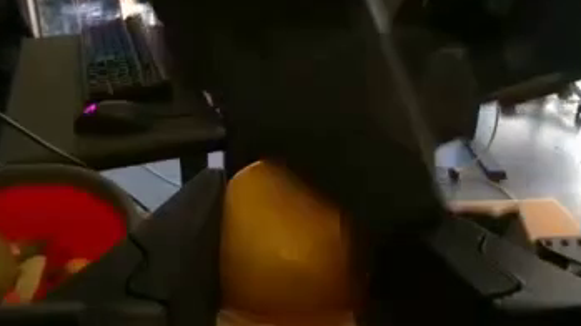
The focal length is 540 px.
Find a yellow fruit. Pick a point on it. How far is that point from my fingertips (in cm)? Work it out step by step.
Where the fingertips would meet: at (295, 185), depth: about 10.9 cm
Yellow fruit: at (287, 276), depth: about 8.0 cm
Forward = object depth - fingertip depth = 8.0 - 10.9 = -2.9 cm
Right of the fingertips: about -0.4 cm
Down from the fingertips: about 0.9 cm
Straight-line distance = sqrt(forward^2 + right^2 + down^2) = sqrt((-2.9)^2 + (-0.4)^2 + 0.9^2) = 3.1 cm
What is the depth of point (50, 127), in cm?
88.1
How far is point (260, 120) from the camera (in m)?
0.094
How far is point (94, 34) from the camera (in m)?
1.251
